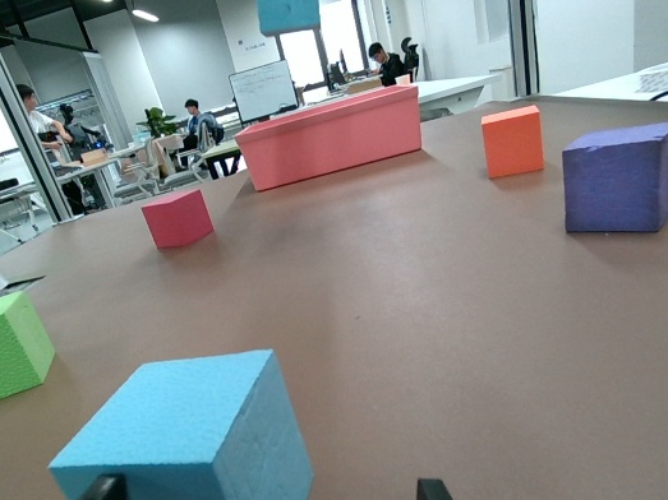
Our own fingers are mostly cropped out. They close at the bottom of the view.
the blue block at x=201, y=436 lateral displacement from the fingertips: Left 2.1 cm
